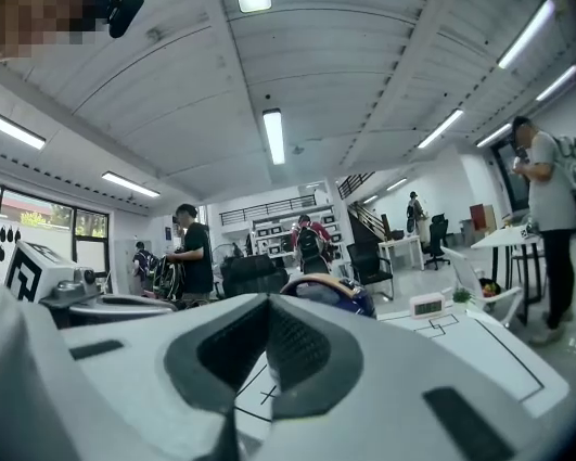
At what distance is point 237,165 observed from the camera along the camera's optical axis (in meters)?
2.87

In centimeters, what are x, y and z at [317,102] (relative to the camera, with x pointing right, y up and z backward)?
(41.6, 164.5, -176.4)

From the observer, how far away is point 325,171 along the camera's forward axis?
3864mm

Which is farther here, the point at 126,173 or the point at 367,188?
the point at 367,188

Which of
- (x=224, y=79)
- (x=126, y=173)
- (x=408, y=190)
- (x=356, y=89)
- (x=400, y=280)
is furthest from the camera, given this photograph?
(x=408, y=190)

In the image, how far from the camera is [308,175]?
3893 mm

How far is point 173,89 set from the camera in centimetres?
105.4

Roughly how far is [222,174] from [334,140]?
229.6 centimetres

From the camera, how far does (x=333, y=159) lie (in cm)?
350.2

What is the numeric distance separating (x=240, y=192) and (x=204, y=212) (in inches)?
53.97

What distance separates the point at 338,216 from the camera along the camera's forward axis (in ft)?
11.71

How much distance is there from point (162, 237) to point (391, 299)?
220.92 inches

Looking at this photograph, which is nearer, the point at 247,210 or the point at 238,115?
the point at 238,115

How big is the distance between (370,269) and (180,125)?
346.6 centimetres

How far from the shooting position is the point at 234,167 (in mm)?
2922

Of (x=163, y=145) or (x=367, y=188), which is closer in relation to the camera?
(x=163, y=145)

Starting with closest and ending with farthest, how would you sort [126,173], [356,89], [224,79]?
1. [224,79]
2. [356,89]
3. [126,173]

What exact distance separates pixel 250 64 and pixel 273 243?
3.03m

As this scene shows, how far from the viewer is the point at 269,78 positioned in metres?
1.29

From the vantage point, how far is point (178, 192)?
10.665 feet

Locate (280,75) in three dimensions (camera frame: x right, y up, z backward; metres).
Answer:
(-0.041, 1.603, -1.280)

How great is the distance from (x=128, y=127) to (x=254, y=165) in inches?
87.15

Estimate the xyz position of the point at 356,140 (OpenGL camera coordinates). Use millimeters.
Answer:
(1365, 1721, -2825)
